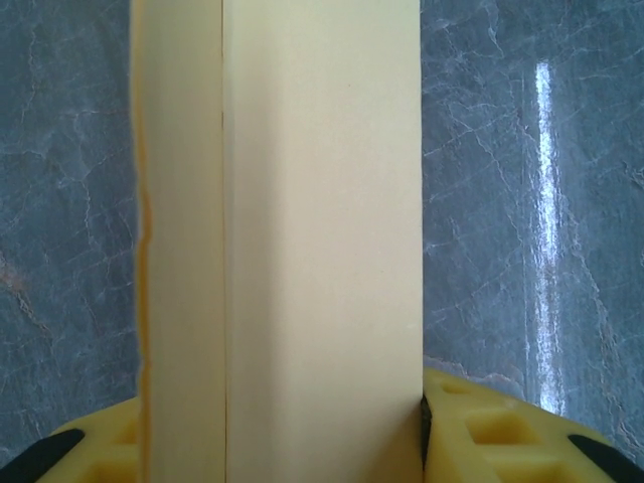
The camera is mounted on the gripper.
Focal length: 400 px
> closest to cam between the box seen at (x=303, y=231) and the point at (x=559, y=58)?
The box seen at (x=303, y=231)
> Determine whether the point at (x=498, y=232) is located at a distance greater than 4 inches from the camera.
Yes
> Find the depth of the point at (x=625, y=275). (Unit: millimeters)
165 millimeters
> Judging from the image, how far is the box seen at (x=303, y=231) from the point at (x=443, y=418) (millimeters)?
40 millimeters
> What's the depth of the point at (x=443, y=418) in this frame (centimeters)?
6.7 centimeters
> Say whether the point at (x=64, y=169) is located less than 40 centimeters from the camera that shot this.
Yes
